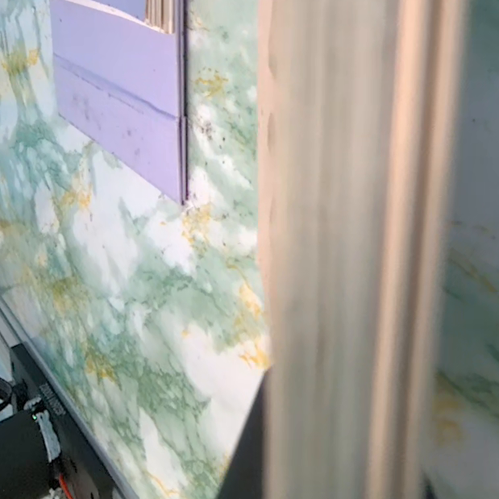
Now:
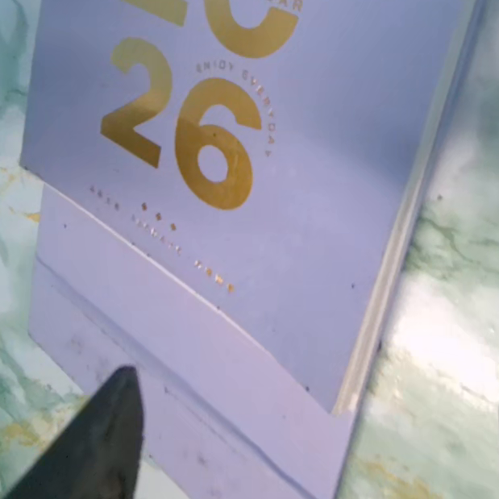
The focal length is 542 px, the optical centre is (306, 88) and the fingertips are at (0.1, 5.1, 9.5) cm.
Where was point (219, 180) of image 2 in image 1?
out of view
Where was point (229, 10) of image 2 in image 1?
out of view
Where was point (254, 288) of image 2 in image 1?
out of view
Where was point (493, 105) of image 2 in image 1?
out of view
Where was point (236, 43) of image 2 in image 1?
out of view
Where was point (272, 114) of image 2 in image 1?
out of view
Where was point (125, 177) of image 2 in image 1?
out of view
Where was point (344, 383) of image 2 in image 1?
[151, 0]
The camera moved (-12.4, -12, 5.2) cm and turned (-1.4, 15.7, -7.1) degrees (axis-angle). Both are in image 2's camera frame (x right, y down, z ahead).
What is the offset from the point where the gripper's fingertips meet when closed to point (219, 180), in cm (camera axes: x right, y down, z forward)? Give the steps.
In image 1: out of view, so can't triangulate
Depth ≈ 16.4 cm
Right of the camera ≈ -2.6 cm
Down from the camera ≈ 2.6 cm
Offset = (right, down, depth) - fingertips = (-2.6, 2.6, 16.4) - (0.1, 5.1, 9.5) = (-2.7, -2.5, 6.9) cm
Between the fingers? no
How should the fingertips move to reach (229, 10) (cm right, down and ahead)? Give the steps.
In image 1: out of view, so can't triangulate
Depth ≈ 16.1 cm
Right of the camera = (x - centre x) * depth / focal length = (229 - 306) * 16.1 / 542 = -2.3 cm
Down from the camera = (y - centre y) * depth / focal length = (10 - 88) * 16.1 / 542 = -2.3 cm
Offset = (right, down, depth) - fingertips = (-2.3, -2.3, 16.1) - (0.1, 5.1, 9.5) = (-2.4, -7.4, 6.6) cm
Between the fingers? no
